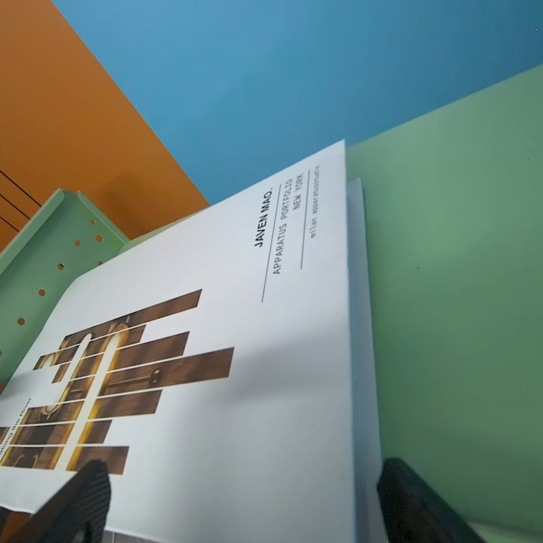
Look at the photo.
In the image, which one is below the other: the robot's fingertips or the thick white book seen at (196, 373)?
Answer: the robot's fingertips
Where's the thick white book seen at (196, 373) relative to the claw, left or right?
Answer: left
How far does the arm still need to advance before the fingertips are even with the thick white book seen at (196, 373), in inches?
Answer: 1.9 inches
